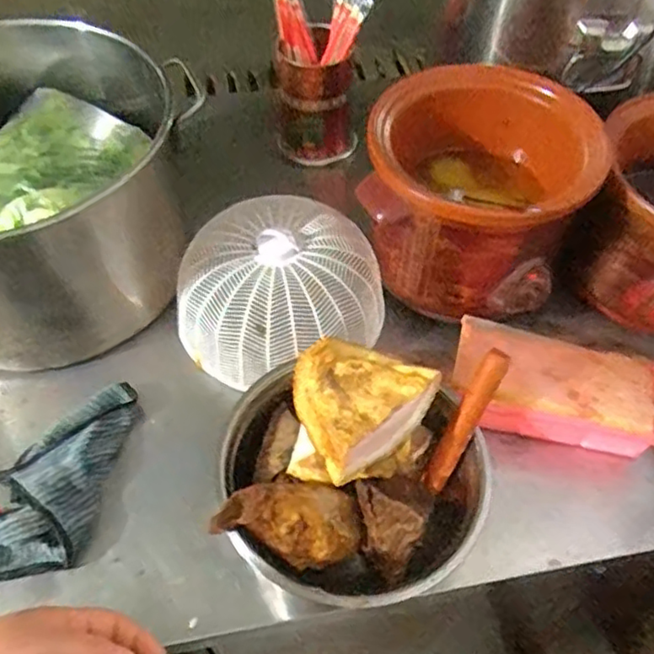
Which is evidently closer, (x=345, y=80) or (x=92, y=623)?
(x=92, y=623)

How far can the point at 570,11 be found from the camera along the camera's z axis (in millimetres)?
708

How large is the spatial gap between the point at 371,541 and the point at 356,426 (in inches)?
4.26

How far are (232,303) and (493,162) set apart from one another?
0.351 metres

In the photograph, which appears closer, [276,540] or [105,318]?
[276,540]

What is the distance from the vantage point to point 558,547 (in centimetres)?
61.1

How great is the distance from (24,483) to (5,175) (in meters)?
0.312

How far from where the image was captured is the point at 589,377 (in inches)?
25.53

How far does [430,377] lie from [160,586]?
31.2cm

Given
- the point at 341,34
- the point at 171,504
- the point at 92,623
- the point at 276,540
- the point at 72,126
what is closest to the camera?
the point at 92,623

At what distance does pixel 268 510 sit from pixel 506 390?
26.1 cm

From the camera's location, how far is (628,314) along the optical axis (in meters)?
0.730

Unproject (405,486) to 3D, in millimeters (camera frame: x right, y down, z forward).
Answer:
(72, 145, 591)

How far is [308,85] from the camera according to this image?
0.840 meters

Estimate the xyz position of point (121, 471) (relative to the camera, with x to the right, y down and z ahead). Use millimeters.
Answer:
(-205, 145, 650)

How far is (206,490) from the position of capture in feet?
2.101

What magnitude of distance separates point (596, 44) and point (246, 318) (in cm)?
46.1

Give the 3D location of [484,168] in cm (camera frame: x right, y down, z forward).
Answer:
(18.5, -18.7, 76.6)

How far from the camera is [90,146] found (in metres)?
0.716

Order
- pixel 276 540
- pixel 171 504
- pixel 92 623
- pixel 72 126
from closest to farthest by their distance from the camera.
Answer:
pixel 92 623, pixel 276 540, pixel 171 504, pixel 72 126

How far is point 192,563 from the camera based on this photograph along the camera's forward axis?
0.606 m

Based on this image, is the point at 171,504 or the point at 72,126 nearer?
the point at 171,504

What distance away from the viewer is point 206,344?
0.710m
